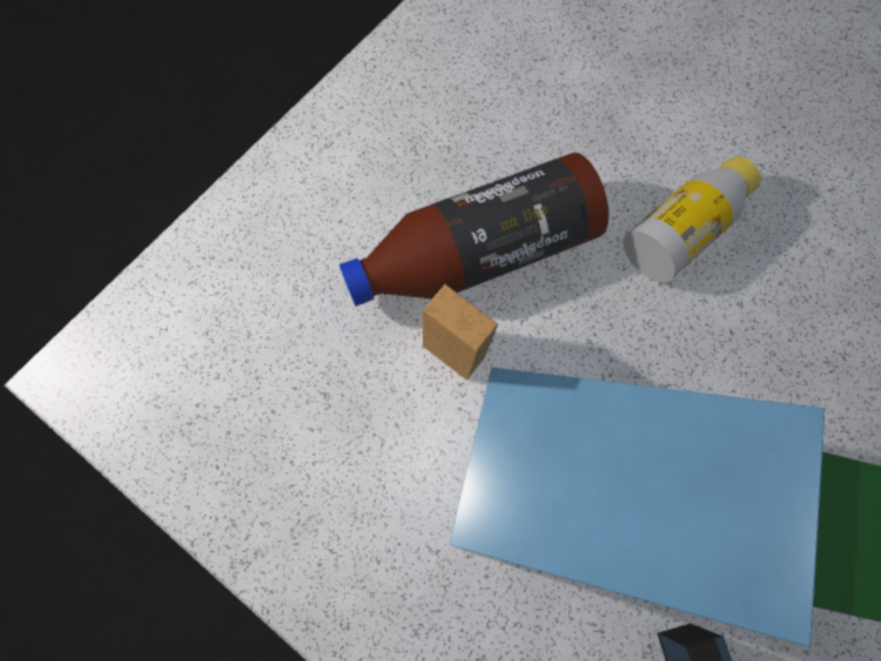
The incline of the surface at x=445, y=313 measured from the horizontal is 1°.
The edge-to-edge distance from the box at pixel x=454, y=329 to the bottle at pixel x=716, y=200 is 13.0 cm.
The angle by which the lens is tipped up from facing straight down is 17°.
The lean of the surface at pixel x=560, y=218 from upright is 52°.
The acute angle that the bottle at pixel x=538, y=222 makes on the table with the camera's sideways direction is 23°.
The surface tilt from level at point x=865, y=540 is 0°.
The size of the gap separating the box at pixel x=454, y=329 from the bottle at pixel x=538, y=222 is 0.9 cm.
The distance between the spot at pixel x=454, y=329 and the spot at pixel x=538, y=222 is 9.9 cm.
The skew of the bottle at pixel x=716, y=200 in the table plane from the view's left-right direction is 41°.
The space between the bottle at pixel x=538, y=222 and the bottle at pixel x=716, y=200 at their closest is 1.8 cm.
